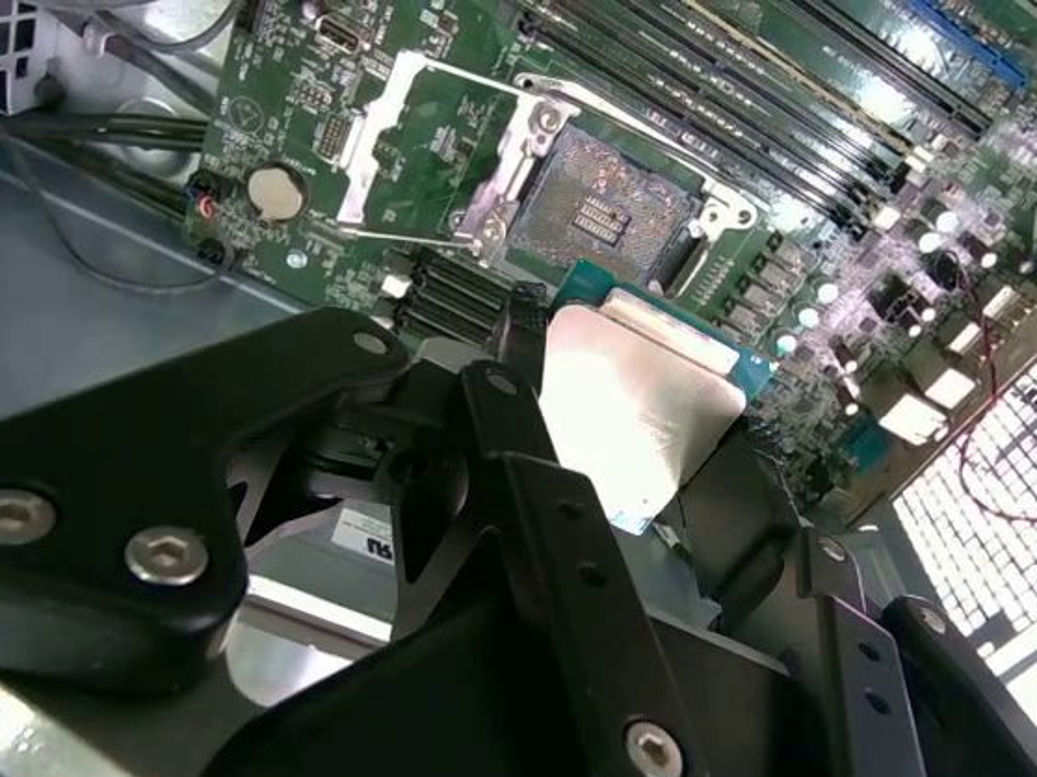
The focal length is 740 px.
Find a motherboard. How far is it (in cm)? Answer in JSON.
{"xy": [818, 175], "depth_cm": 27.1}
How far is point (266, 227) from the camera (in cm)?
28.8
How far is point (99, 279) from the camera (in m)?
0.259
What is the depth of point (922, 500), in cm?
30.0
